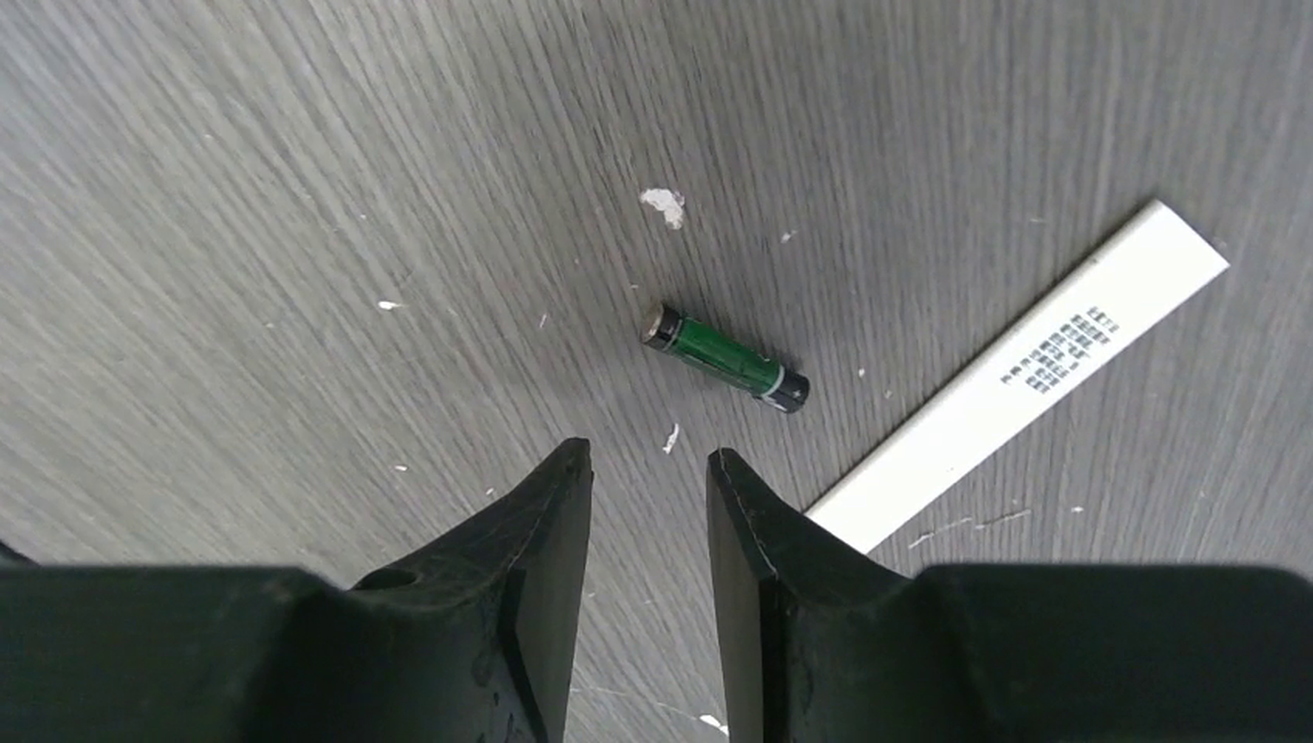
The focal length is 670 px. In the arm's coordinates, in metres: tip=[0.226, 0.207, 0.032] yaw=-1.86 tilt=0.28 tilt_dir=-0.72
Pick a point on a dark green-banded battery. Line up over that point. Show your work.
Dark green-banded battery: pixel (677, 333)
Going straight down, the gripper lands at: (638, 394)
Error right in the picture ≈ 0.009 m
Error up in the picture ≈ 0.020 m
Picture right, in the arm's axes = (cos(yaw), sin(yaw)) = (cos(-1.86), sin(-1.86)) = (-0.285, -0.958)
Picture up, in the arm's axes = (-sin(yaw), cos(yaw)) = (0.958, -0.285)
Move = error right × picture right + error up × picture up = 0.009 × (-0.285, -0.958) + 0.020 × (0.958, -0.285) = (0.017, -0.014) m
New position = tip + move = (0.226, 0.207) + (0.017, -0.014) = (0.243, 0.193) m
Distance to move = √(0.017² + (-0.014)²) = 0.022 m
Already lined up (within 0.02 m)? 0.022 ≥ 0.02, so no
